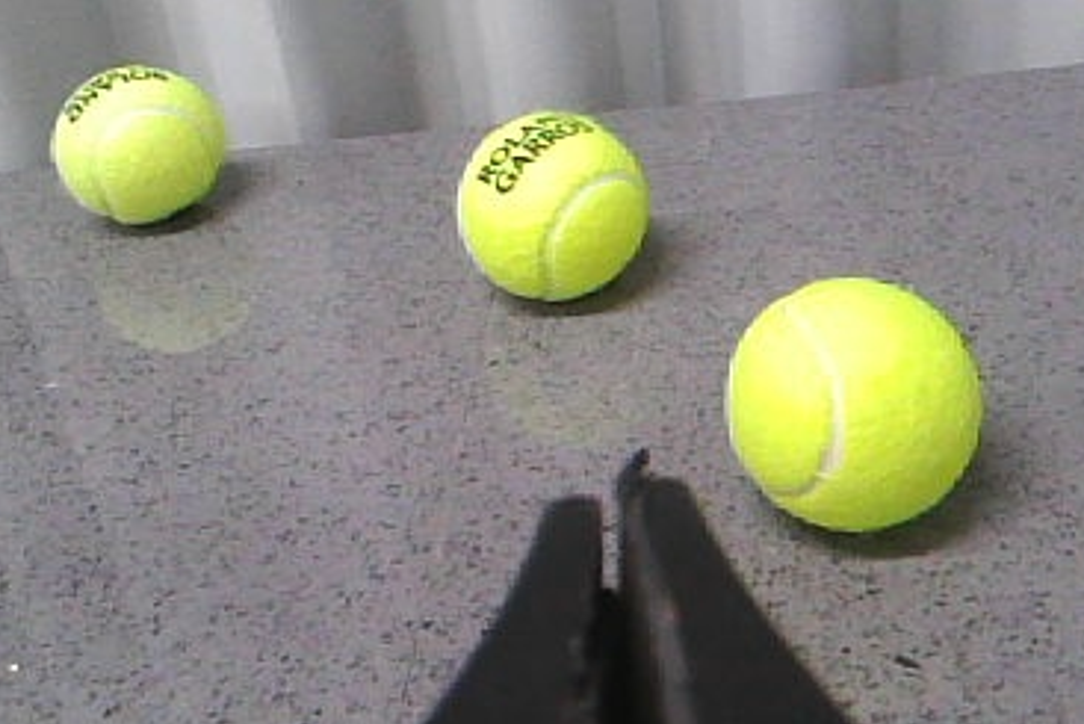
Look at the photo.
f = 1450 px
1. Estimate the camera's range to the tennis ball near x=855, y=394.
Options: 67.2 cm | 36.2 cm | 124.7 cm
36.2 cm
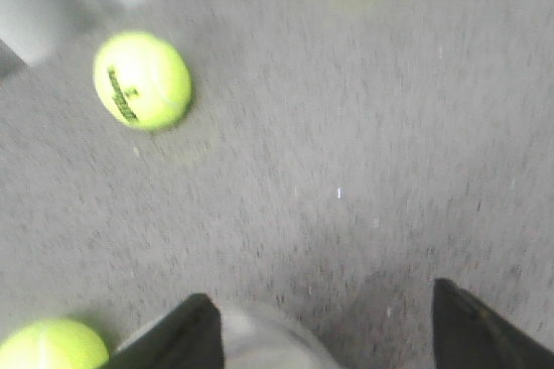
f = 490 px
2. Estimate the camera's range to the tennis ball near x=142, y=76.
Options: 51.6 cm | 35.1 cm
35.1 cm
